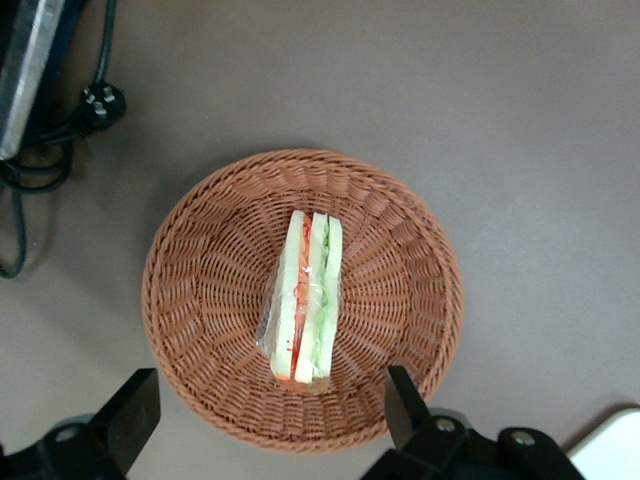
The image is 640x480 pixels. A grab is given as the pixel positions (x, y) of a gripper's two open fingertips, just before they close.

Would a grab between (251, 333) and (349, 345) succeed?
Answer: Yes

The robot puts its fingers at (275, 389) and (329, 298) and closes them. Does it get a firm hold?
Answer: No

